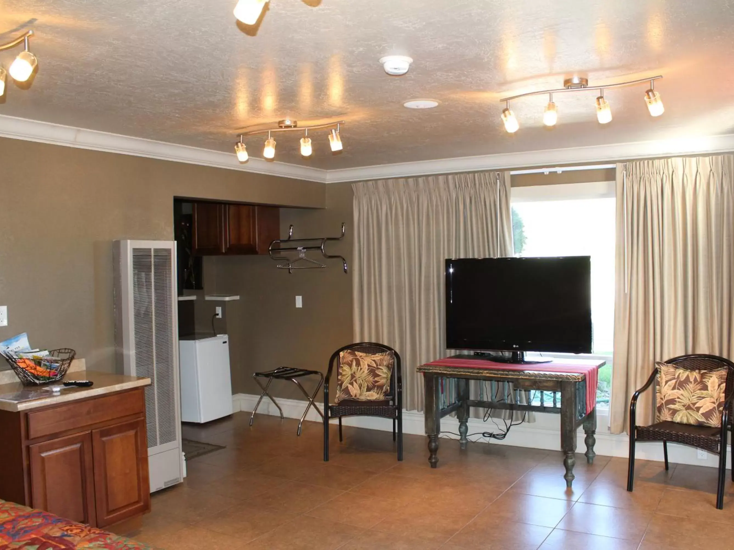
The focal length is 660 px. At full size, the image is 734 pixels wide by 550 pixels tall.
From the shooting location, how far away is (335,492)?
171 inches

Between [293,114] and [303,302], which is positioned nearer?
[293,114]

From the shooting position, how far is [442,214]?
5526mm

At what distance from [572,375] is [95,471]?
297cm

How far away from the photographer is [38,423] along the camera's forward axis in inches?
128

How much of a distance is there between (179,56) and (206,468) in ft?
10.8

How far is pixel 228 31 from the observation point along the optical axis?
2.40 m

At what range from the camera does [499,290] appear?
5026 millimetres

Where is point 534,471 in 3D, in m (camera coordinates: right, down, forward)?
(1.20, 1.41, 4.67)

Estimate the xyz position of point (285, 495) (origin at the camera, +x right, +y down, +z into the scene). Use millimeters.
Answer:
(-534, 1447, 4302)

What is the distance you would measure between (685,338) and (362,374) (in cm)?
244

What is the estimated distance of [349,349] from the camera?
18.2 ft

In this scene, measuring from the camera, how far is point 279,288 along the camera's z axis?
6.52m

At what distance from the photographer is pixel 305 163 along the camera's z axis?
5.57 metres

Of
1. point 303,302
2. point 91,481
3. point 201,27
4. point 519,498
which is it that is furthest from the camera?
point 303,302

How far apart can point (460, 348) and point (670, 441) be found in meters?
1.65

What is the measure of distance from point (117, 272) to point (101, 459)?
1238 mm

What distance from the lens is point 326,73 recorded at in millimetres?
2921

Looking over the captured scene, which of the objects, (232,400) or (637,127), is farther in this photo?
(232,400)

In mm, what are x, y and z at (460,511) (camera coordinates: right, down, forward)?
(568, 1435, 3965)

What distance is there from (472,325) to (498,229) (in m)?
0.83

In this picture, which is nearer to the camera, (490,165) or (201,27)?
(201,27)

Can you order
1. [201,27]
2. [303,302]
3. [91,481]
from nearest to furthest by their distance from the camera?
[201,27] → [91,481] → [303,302]
